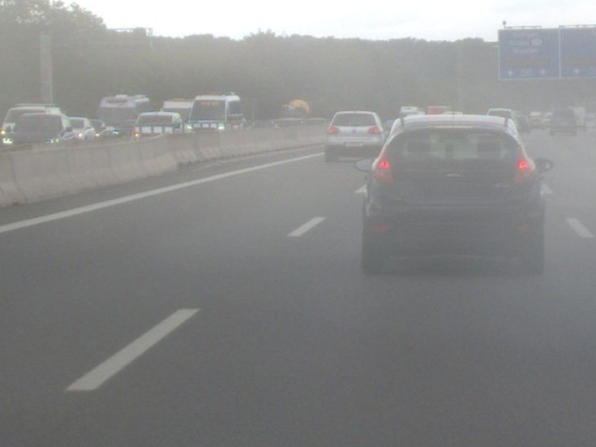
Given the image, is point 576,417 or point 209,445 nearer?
point 209,445

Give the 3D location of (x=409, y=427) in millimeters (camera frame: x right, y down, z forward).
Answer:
(523, 952, 13095)

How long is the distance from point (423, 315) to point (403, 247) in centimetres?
392

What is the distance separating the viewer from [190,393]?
14.7 metres

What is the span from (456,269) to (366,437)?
12678 millimetres

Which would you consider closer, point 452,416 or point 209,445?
point 209,445

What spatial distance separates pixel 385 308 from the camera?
20.6 metres

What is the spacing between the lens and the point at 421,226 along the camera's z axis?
23.4 metres

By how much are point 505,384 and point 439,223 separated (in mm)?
8068

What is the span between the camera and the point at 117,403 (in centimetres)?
1428

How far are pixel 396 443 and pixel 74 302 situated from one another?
9.04 metres

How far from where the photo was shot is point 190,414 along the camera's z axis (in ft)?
45.6

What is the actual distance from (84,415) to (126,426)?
1.90ft

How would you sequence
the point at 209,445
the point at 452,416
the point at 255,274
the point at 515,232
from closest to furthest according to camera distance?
the point at 209,445, the point at 452,416, the point at 515,232, the point at 255,274

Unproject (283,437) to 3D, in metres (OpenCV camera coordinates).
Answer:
(-0.07, 0.97, 12.69)

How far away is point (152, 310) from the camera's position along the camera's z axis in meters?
20.4

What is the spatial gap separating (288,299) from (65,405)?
7490 mm

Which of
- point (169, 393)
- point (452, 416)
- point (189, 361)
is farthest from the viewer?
point (189, 361)

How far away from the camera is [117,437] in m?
12.7

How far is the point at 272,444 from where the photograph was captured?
12343 millimetres

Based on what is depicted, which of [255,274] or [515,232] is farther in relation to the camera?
[255,274]

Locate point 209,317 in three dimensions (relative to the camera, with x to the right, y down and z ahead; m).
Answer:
(-0.62, 0.66, 19.57)

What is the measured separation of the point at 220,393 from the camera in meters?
14.6
